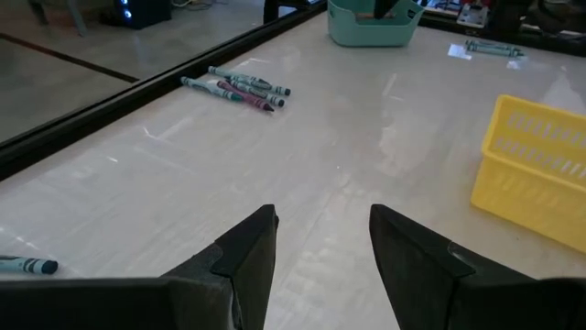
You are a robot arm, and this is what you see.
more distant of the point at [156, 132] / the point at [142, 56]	point at [142, 56]
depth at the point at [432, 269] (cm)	6.5
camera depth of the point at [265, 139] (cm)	31.5
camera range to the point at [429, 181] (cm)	27.6
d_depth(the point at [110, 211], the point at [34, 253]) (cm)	3.1
